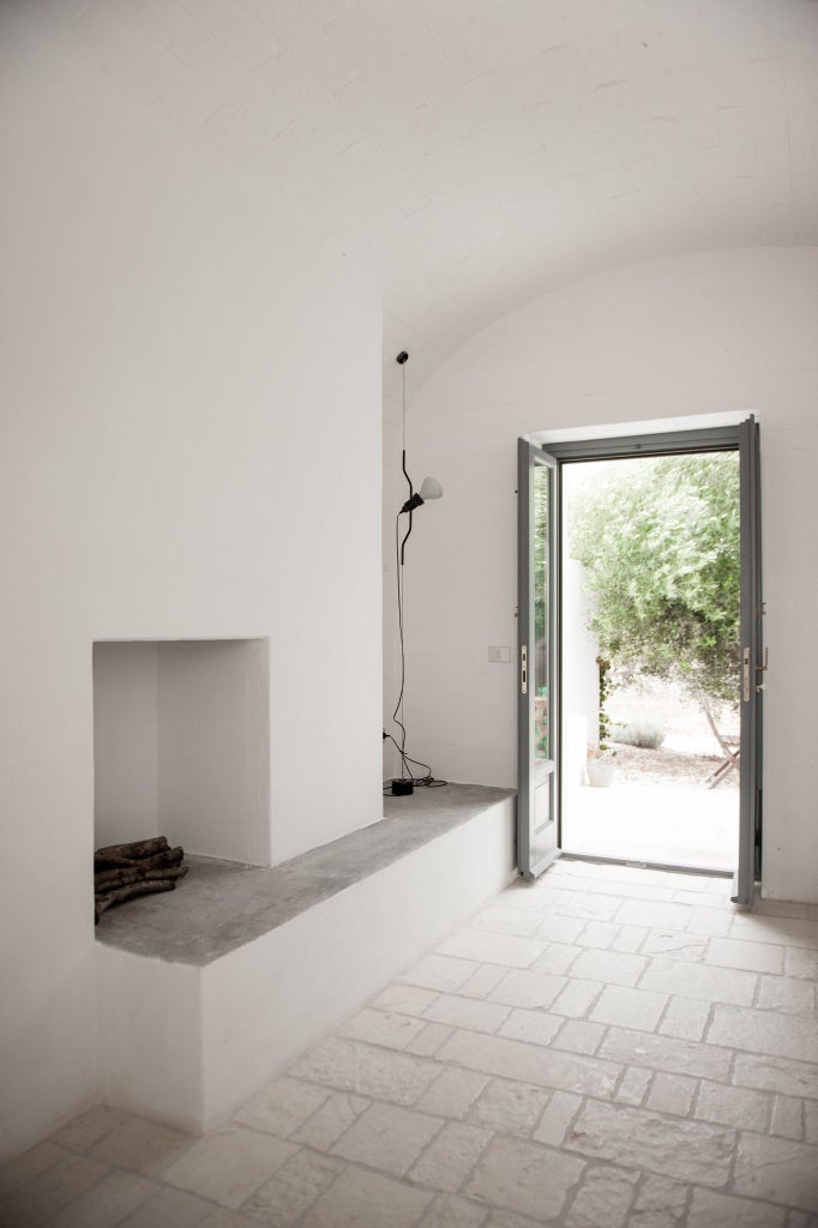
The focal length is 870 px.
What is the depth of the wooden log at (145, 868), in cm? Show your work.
Edges: (94, 867), (183, 861)
True span ≈ 30.2 cm
Apparent span = sqrt((183 - 94)^2 + (867 - 861)^2) = 89 px
Depth = focal length * true span / apparent span = 870 * 30.2 / 89 = 295.2 cm
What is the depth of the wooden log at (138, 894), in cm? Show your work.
Edges: (94, 919), (176, 880)
True span ≈ 28.8 cm
Apparent span = sqrt((176 - 94)^2 + (919 - 880)^2) = 91 px
Depth = focal length * true span / apparent span = 870 * 28.8 / 91 = 275.3 cm
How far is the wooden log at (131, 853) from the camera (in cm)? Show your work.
Edges: (93, 861), (170, 847)
True span ≈ 26.6 cm
Apparent span = sqrt((170 - 93)^2 + (861 - 847)^2) = 78 px
Depth = focal length * true span / apparent span = 870 * 26.6 / 78 = 296.7 cm
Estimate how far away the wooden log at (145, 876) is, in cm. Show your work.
Edges: (94, 883), (186, 872)
True span ≈ 30.6 cm
Apparent span = sqrt((186 - 94)^2 + (883 - 872)^2) = 93 px
Depth = focal length * true span / apparent span = 870 * 30.6 / 93 = 286.3 cm
